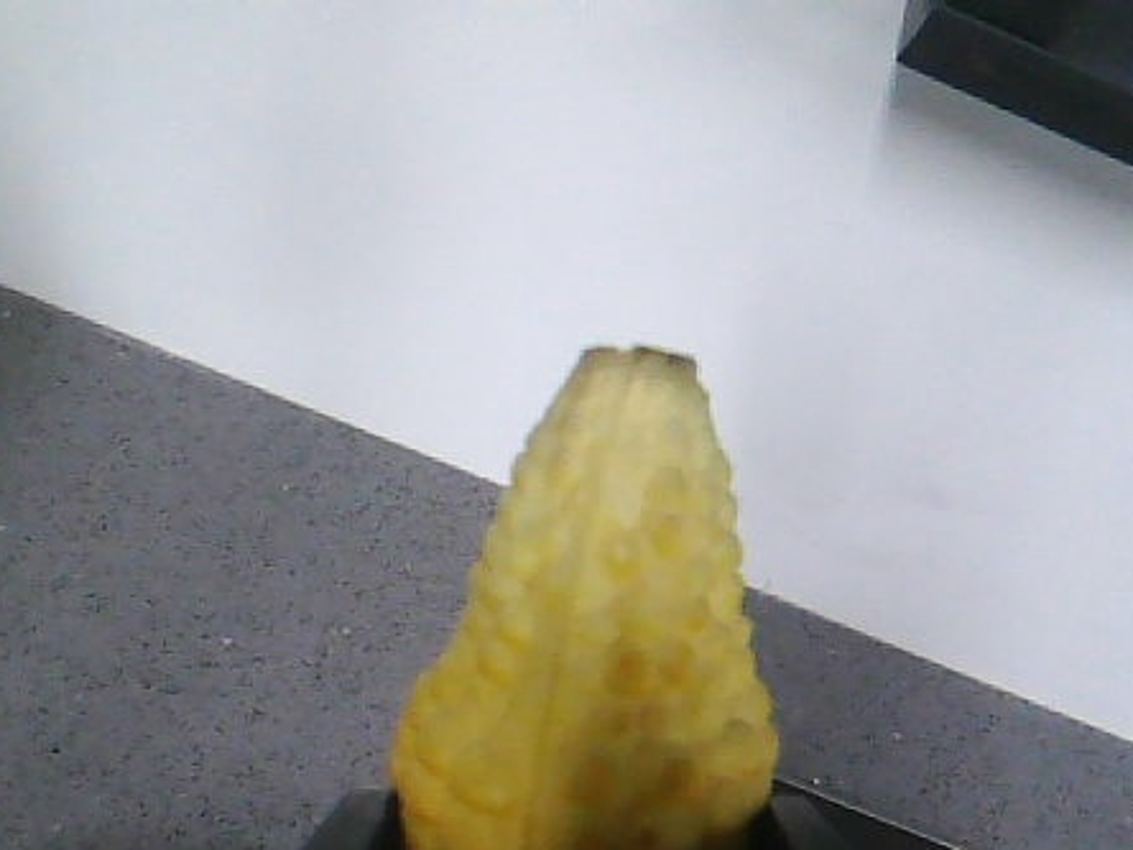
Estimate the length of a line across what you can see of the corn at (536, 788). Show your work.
Physical size ~ 3.2 cm
Edges: (397, 783), (764, 797)
Size in pixels = sqrt((764 - 397)**2 + (797 - 783)**2) = 367 px
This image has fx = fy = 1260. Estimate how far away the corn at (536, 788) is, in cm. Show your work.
Depth = focal length * physical size / size in pixels = 1260 * 3.2 / 367 = 11.0 cm
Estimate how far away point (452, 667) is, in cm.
10.9
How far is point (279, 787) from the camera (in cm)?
49.9
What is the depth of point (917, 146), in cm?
43.3
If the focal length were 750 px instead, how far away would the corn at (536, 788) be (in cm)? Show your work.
Depth = focal length * physical size / size in pixels = 750 * 3.2 / 367 = 6.5 cm
